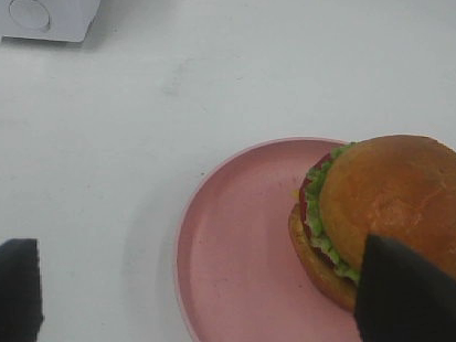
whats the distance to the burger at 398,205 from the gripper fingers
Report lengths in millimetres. 214 mm.
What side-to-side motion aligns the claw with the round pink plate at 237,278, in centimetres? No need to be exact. Right: 3 cm.
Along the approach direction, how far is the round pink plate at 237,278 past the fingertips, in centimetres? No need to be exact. 22 cm.
